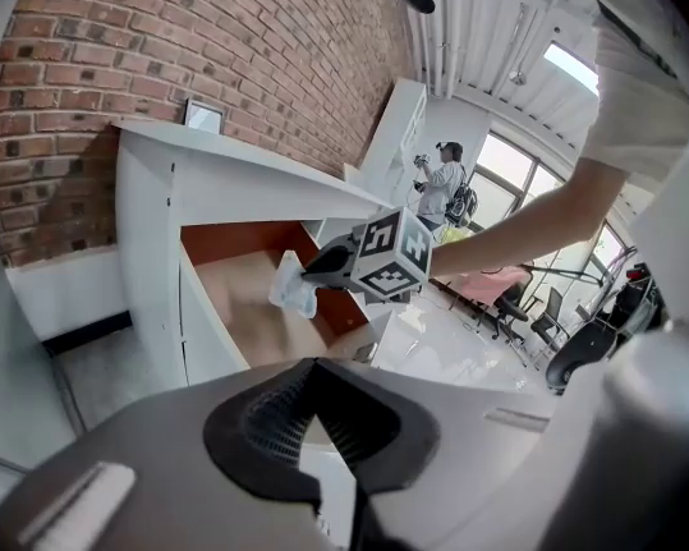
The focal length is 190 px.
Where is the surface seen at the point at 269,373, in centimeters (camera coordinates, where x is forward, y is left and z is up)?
(8.6, 3.6, -5.0)

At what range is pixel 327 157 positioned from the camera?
4.131 ft

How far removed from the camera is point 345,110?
1.102 m

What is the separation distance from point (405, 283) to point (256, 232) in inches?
11.36

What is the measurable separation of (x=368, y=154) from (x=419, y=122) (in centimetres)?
83.8

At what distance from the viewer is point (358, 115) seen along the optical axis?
4.181ft

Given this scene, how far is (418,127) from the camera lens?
5.970 feet

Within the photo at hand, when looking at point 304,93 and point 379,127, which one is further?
point 379,127

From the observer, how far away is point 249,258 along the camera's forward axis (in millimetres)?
385

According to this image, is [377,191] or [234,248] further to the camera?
[377,191]

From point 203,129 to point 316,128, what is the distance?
728 millimetres

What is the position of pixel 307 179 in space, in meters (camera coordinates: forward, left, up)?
(0.286, 0.057, 0.154)

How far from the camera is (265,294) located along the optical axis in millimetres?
373

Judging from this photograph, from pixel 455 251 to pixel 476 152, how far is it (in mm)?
3270

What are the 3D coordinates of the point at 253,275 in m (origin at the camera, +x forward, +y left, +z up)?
(0.372, 0.187, -0.001)

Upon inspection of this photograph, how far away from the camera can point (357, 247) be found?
28.0 cm

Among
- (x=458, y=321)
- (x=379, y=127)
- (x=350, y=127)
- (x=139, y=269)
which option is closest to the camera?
(x=139, y=269)

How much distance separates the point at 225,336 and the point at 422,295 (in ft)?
8.500

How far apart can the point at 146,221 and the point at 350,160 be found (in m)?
1.779

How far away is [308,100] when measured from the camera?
786 millimetres

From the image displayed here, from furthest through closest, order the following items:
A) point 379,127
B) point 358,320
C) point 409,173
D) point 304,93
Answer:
1. point 409,173
2. point 379,127
3. point 304,93
4. point 358,320

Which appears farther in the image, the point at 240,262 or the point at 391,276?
the point at 240,262

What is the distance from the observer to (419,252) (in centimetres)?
22.6
